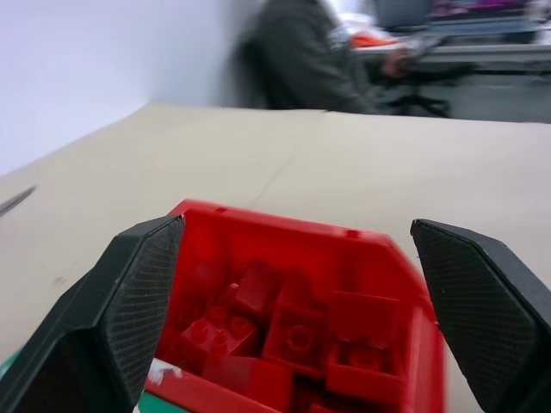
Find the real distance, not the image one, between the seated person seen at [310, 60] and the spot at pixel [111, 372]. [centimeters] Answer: 95
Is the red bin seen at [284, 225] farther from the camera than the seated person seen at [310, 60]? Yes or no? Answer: No.
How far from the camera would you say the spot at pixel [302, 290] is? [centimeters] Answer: 23
